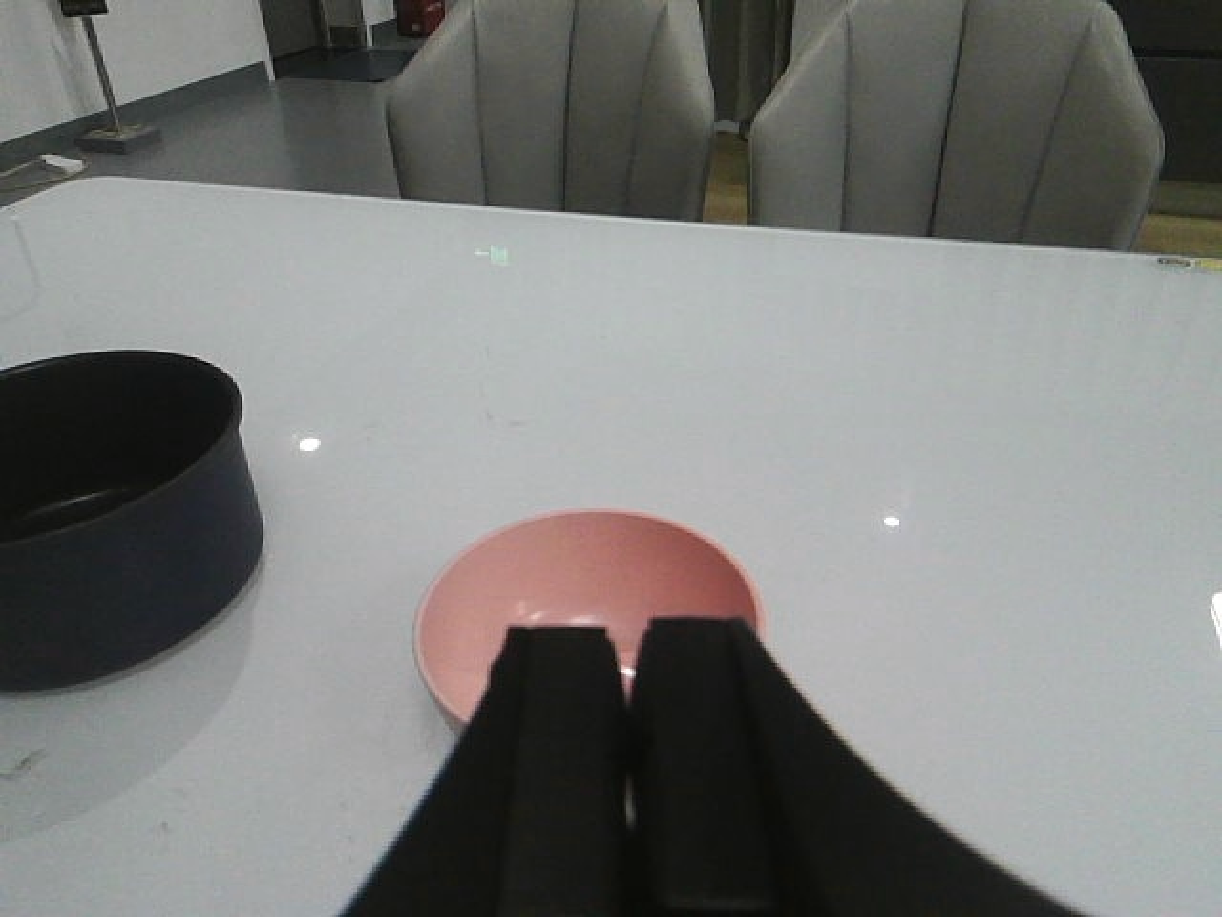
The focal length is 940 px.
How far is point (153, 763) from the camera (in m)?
0.382
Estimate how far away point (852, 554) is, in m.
0.482
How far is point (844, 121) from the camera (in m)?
1.213
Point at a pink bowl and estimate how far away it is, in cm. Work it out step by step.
Position in the image: (596, 568)
Edges: (414, 638), (738, 565)
Size in the image = √((738 − 414)² + (638 − 565)²) = 332 px
Physical size ≈ 13.4 cm
Distance from the camera = focal length × physical size / size in the image = 940 × 13.4 / 332 = 37.9 cm
